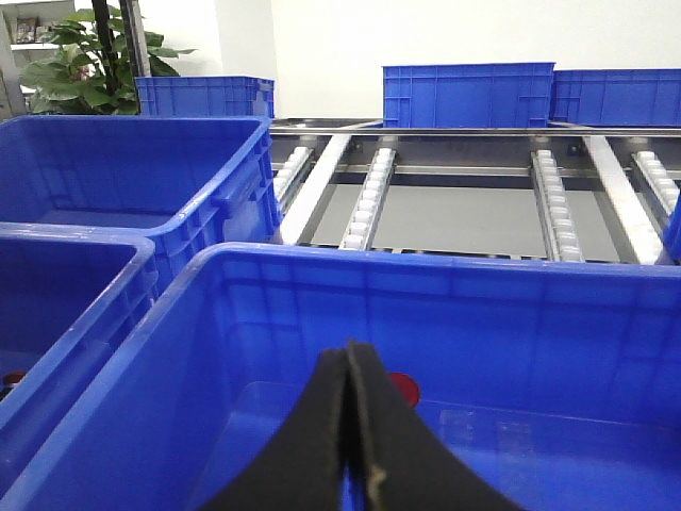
From the camera, how far is pixel (121, 217)? Tell me briefly. The distance between the lens and pixel (121, 217) is 81.5 centimetres.
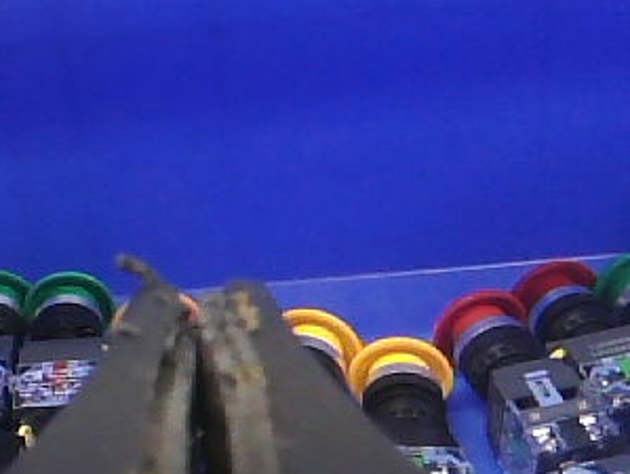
From the camera, how far is pixel (395, 346)? Tell me briefly. The distance between the lens and pixel (395, 346) is 39.8 centimetres.
